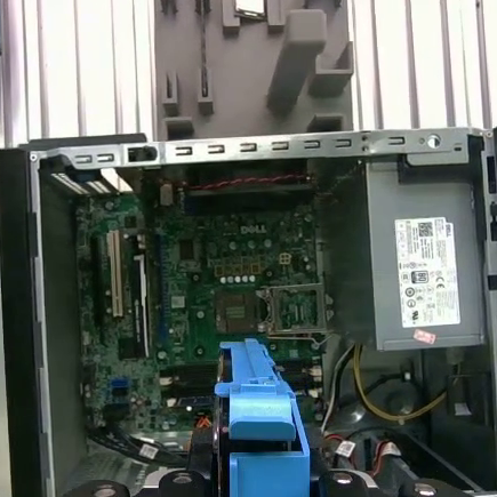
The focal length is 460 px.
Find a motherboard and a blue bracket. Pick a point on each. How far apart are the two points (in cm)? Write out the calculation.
Motherboard: at (177, 278), depth ≈ 46.3 cm
Blue bracket: at (269, 480), depth ≈ 12.0 cm
Gap in the image plane ≈ 7.8 cm
Depth gap = 46.3 - 12.0 = 34.3 cm
Straight-line distance = sqrt(gap in the image plane^2 + depth gap^2) = sqrt(7.8^2 + 34.3^2) = 35.2 cm
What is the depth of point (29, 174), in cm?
31.0
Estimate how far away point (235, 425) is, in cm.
12.3
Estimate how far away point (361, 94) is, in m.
0.49
